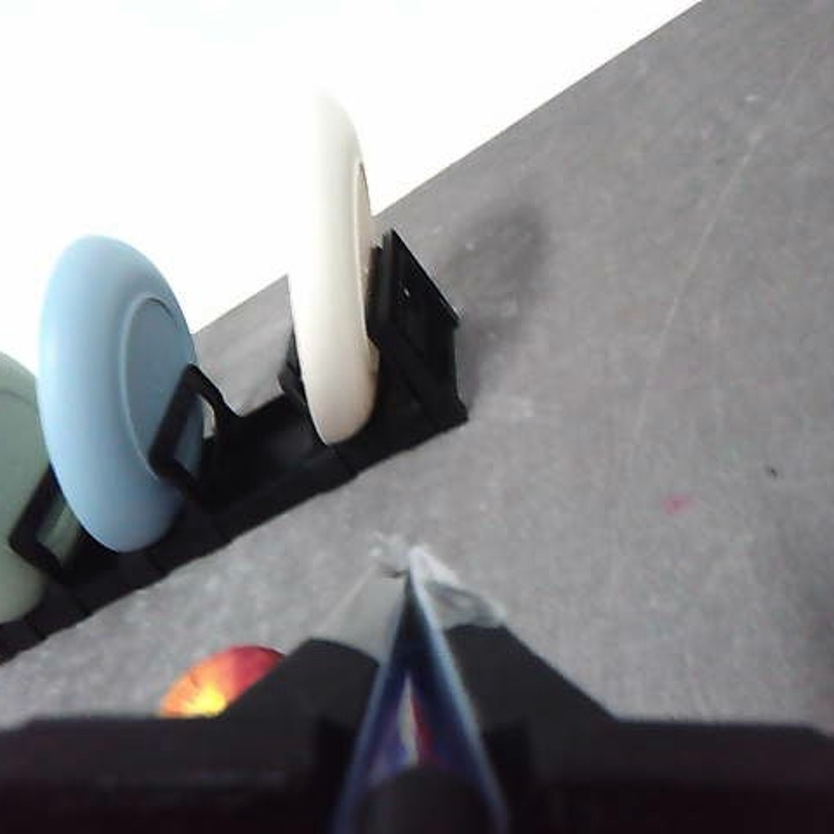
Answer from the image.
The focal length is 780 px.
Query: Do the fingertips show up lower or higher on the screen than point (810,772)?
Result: higher
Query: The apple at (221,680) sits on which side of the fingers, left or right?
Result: left
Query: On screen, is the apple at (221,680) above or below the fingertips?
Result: below
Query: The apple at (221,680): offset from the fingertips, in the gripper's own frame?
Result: left by 7.2 cm, down by 13.1 cm, forward by 12.8 cm
